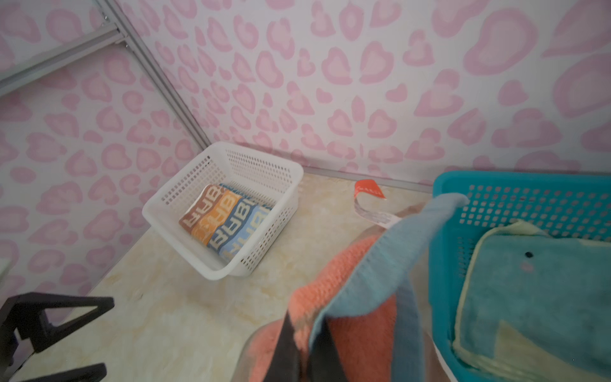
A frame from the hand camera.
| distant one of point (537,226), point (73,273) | point (73,273) |
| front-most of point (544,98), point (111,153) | point (544,98) |
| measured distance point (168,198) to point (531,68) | 72 centimetres |
